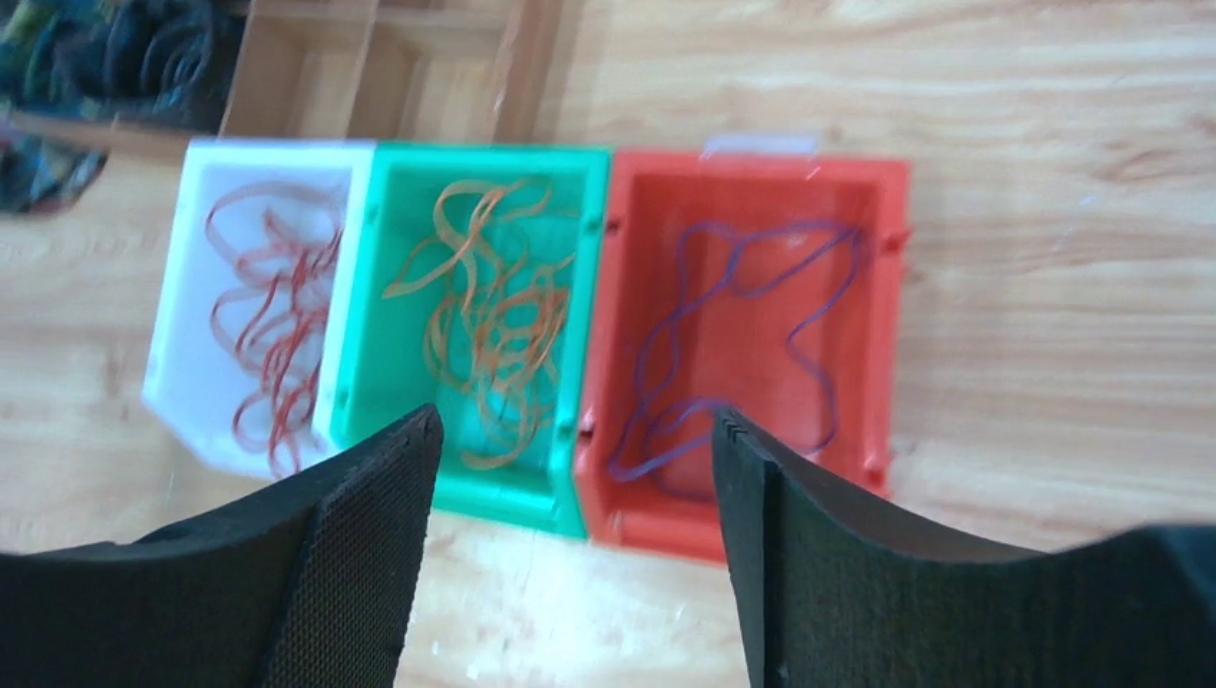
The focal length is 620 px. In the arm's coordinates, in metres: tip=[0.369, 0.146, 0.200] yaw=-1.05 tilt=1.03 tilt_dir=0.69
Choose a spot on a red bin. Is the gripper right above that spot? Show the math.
Red bin: at (878, 274)
Going straight down, the gripper lands at: (685, 425)
Gap right in the image ≈ 0.086 m
Gap up in the image ≈ 0.057 m
Image right, in the arm's axes = (cos(yaw), sin(yaw)) = (cos(-1.05), sin(-1.05)) = (0.498, -0.867)
Image up, in the arm's axes = (-sin(yaw), cos(yaw)) = (0.867, 0.498)
Move = gap right × image right + gap up × image up = 0.086 × (0.498, -0.867) + 0.057 × (0.867, 0.498) = (0.092, -0.046) m
Goal = tip + move = (0.369, 0.146) + (0.092, -0.046) = (0.461, 0.100) m
Length of the move = √(0.092² + (-0.046)²) = 0.103 m
Lined up (within 0.02 m)? 0.103 ≥ 0.02, so no
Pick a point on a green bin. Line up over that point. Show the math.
Green bin: at (370, 344)
Going straight down, the gripper lands at: (685, 425)
Gap right in the image ≈ -0.141 m
Gap up in the image ≈ 0.037 m
Image right, in the arm's axes = (cos(yaw), sin(yaw)) = (cos(-1.05), sin(-1.05)) = (0.498, -0.867)
Image up, in the arm's axes = (-sin(yaw), cos(yaw)) = (0.867, 0.498)
Move = gap right × image right + gap up × image up = -0.141 × (0.498, -0.867) + 0.037 × (0.867, 0.498) = (-0.038, 0.141) m
Goal = tip + move = (0.369, 0.146) + (-0.038, 0.141) = (0.331, 0.287) m
Length of the move = √((-0.038)² + 0.141²) = 0.146 m
Lined up before moving (within 0.02 m)? 0.146 ≥ 0.02, so no
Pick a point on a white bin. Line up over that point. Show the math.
White bin: at (174, 344)
Going straight down, the gripper lands at: (685, 425)
Gap right in the image ≈ -0.265 m
Gap up in the image ≈ 0.041 m
Image right, in the arm's axes = (cos(yaw), sin(yaw)) = (cos(-1.05), sin(-1.05)) = (0.498, -0.867)
Image up, in the arm's axes = (-sin(yaw), cos(yaw)) = (0.867, 0.498)
Move = gap right × image right + gap up × image up = -0.265 × (0.498, -0.867) + 0.041 × (0.867, 0.498) = (-0.096, 0.250) m
Goal = tip + move = (0.369, 0.146) + (-0.096, 0.250) = (0.273, 0.396) m
Length of the move = √((-0.096)² + 0.250²) = 0.268 m
Lined up before moving (within 0.02 m)? 0.268 ≥ 0.02, so no
